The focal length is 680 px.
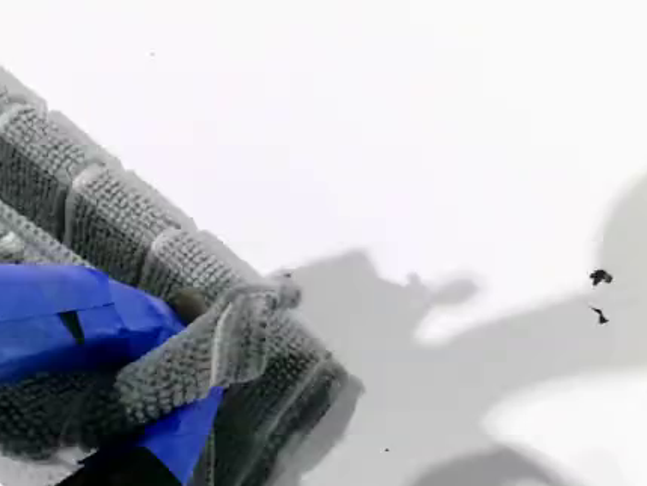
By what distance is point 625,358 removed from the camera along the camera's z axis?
0.161m

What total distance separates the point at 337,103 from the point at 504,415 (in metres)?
0.086

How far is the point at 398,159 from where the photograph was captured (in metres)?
0.164

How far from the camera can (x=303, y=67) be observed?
0.162m

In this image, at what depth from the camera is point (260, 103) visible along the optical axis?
16.7cm

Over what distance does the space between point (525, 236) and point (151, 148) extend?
9.6 cm

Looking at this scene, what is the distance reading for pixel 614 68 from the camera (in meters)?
0.150

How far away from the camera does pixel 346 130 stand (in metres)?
0.164

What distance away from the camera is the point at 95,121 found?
7.11 inches

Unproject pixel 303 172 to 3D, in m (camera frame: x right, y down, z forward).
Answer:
(-0.005, -0.017, 0.169)

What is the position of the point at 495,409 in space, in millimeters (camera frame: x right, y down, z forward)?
(42, 41, 170)

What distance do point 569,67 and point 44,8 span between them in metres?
0.128

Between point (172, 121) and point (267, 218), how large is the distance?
0.114 ft

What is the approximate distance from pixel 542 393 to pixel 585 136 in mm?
60

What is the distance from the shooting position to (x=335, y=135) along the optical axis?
16.5 cm

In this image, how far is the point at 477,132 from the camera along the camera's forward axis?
15.9 centimetres

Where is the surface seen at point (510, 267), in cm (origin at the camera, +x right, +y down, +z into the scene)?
(4.4, 0.6, 16.5)
